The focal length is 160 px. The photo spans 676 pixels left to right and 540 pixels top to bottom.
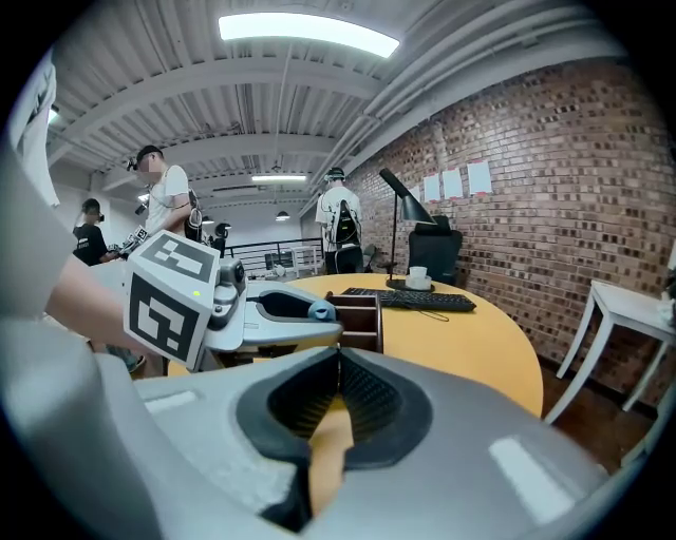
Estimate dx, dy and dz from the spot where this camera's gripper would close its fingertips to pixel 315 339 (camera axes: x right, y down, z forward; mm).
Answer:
(-16, 12, 30)

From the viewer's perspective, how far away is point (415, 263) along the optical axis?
59.07 inches

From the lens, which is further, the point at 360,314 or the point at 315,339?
the point at 360,314

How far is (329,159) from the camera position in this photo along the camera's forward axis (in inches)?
114.74

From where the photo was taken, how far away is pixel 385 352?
11.79 inches

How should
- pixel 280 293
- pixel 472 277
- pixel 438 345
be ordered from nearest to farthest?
pixel 280 293
pixel 438 345
pixel 472 277

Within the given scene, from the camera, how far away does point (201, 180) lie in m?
3.283

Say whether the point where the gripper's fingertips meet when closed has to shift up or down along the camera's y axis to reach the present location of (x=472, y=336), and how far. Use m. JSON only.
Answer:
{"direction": "down", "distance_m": 0.111}

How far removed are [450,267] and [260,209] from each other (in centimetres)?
505.8

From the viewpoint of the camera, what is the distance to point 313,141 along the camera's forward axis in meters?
2.623

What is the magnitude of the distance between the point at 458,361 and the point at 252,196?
5.544 metres

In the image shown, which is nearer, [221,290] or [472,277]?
[221,290]

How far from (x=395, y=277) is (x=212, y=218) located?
18.809 ft

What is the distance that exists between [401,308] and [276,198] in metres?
4.991

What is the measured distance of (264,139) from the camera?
2.302 meters

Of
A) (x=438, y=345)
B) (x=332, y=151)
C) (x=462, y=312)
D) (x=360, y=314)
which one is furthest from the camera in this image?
(x=332, y=151)

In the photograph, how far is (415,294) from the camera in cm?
53.2

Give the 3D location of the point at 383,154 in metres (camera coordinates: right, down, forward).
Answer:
(0.711, -1.856, 2.222)

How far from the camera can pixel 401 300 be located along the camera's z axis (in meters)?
0.491

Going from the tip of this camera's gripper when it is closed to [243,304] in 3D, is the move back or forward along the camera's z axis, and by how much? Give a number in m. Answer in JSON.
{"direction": "forward", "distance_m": 0.027}

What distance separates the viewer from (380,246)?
107.38 inches

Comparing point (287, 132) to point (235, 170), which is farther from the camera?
point (235, 170)

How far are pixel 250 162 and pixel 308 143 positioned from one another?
5.738 feet

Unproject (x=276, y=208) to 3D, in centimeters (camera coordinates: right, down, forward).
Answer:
(-197.7, -185.5, 455.1)

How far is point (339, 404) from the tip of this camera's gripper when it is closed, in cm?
16.8

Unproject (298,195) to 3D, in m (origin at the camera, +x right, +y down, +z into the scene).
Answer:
(-1.299, -2.259, 4.605)

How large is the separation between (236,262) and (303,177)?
12.862ft
